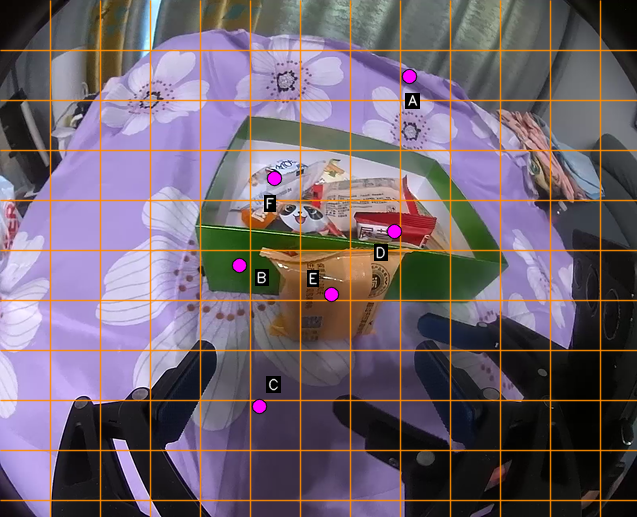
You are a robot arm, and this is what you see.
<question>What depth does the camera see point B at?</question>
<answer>Approx. 15.8 cm.</answer>
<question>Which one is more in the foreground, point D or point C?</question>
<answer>Point C.</answer>
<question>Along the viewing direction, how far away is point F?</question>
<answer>Approx. 19.3 cm.</answer>
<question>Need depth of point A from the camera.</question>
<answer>Approx. 38.3 cm.</answer>
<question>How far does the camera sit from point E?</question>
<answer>Approx. 13.5 cm.</answer>
